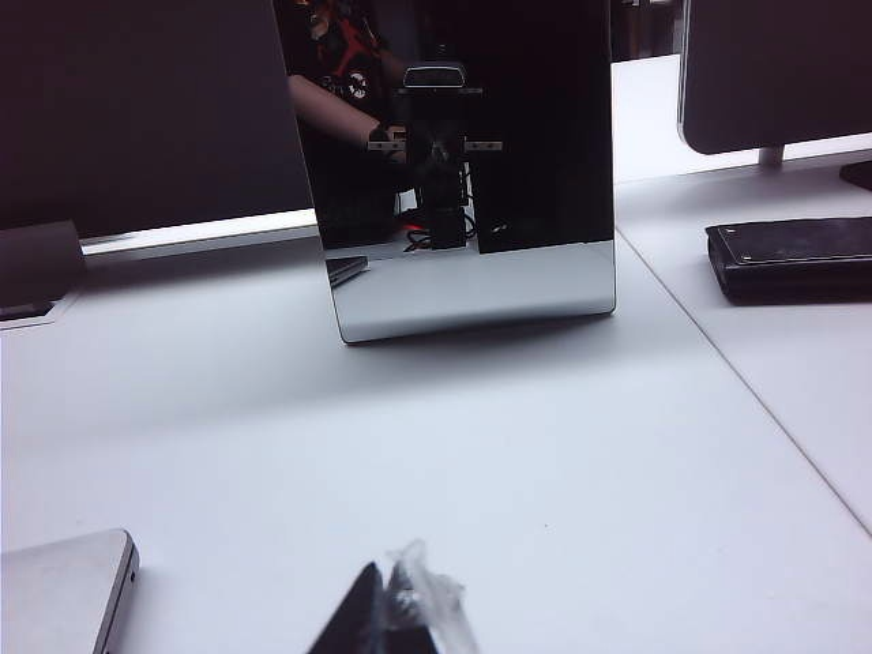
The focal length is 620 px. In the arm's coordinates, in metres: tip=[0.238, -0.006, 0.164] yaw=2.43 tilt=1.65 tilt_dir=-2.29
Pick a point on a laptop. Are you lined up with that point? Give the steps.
Laptop: pixel (61, 589)
Where the gripper would land if lowered vertically: below the image
Gap right in the image ≈ -0.168 m
Gap up in the image ≈ 0.109 m
Image right, in the arm's axes = (cos(yaw), sin(yaw)) = (cos(2.43), sin(2.43)) = (-0.757, 0.653)
Image up, in the arm's axes = (-sin(yaw), cos(yaw)) = (-0.653, -0.757)
Move = gap right × image right + gap up × image up = -0.168 × (-0.757, 0.653) + 0.109 × (-0.653, -0.757) = (0.056, -0.192) m
Goal = tip + move = (0.238, -0.006) + (0.056, -0.192) = (0.294, -0.198) m
Distance to move = √(0.056² + (-0.192)²) = 0.200 m
Lined up (within 0.02 m)? 0.200 ≥ 0.02, so no
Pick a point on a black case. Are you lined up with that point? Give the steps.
Black case: pixel (789, 258)
Where the gripper would land if lowered vertically: below the image
Gap right in the image ≈ 0.228 m
Gap up in the image ≈ 0.336 m
Image right, in the arm's axes = (cos(yaw), sin(yaw)) = (cos(2.43), sin(2.43)) = (-0.757, 0.653)
Image up, in the arm's axes = (-sin(yaw), cos(yaw)) = (-0.653, -0.757)
Move = gap right × image right + gap up × image up = 0.228 × (-0.757, 0.653) + 0.336 × (-0.653, -0.757) = (-0.392, -0.105) m
Goal = tip + move = (0.238, -0.006) + (-0.392, -0.105) = (-0.154, -0.111) m
Distance to move = √((-0.392)² + (-0.105)²) = 0.406 m
Lined up (within 0.02 m)? 0.406 ≥ 0.02, so no
